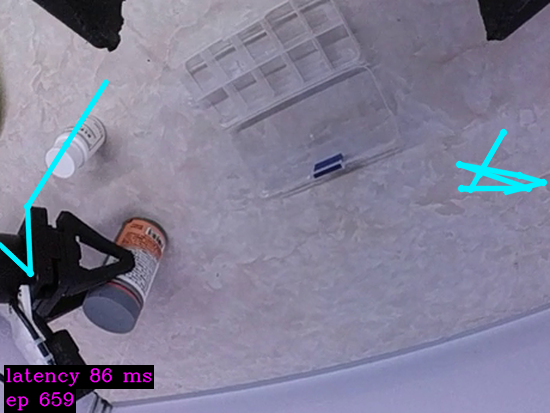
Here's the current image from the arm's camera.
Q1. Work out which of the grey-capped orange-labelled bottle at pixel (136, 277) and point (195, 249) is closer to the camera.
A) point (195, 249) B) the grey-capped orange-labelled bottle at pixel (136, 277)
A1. B) the grey-capped orange-labelled bottle at pixel (136, 277)

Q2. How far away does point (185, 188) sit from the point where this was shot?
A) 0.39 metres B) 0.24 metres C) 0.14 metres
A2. A) 0.39 metres

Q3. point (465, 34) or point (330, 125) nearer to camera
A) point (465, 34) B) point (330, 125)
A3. A) point (465, 34)

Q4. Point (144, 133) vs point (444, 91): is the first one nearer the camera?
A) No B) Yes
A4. A) No

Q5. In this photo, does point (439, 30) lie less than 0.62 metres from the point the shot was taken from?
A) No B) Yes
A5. B) Yes

